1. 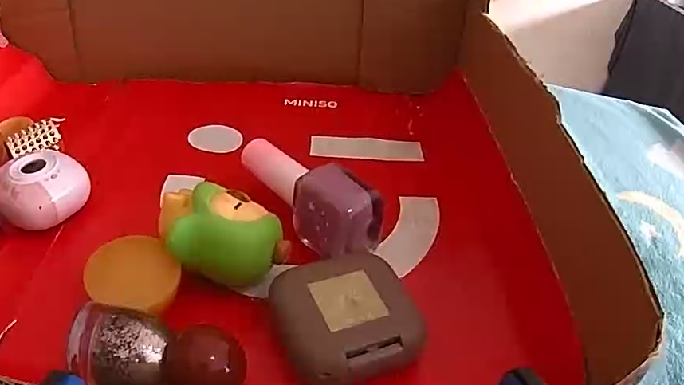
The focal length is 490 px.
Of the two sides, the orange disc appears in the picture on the left.
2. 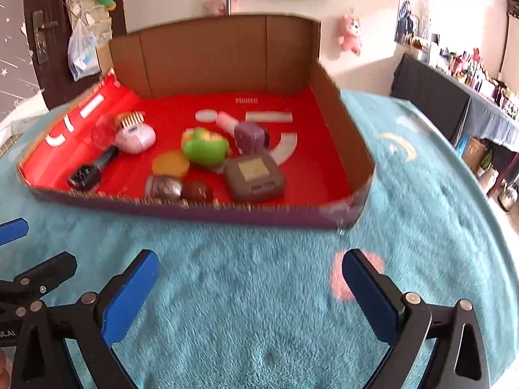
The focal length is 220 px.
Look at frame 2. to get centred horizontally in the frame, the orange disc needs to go right.
